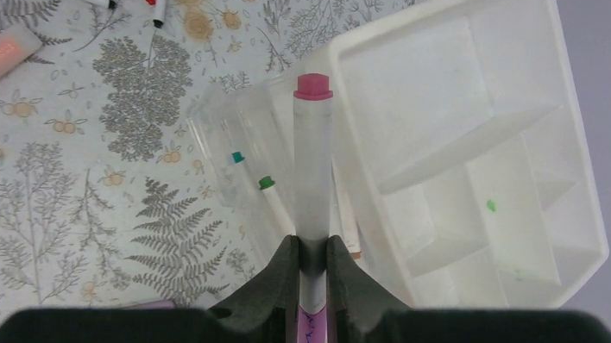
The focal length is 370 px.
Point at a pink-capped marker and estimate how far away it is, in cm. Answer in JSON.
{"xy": [312, 95], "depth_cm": 12.1}
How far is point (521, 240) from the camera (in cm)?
29.1
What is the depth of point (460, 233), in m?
0.270
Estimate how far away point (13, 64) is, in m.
0.315
